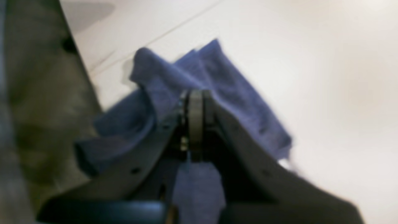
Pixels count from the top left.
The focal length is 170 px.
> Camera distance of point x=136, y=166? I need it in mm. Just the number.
60
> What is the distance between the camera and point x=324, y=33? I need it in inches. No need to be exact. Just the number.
9
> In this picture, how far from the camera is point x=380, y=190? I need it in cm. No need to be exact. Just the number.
20
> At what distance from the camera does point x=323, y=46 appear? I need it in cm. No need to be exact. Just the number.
22
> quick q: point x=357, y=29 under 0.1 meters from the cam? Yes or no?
No.
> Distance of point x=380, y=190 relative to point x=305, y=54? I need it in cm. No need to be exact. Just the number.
19
